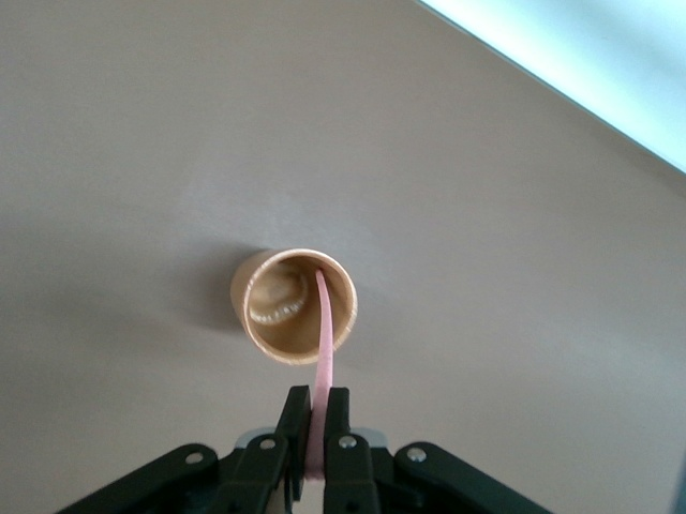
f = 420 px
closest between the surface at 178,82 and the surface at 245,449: surface at 245,449
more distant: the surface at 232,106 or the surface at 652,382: surface at 652,382
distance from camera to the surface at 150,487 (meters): 0.097
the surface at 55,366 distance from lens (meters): 0.338
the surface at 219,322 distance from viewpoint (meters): 0.379
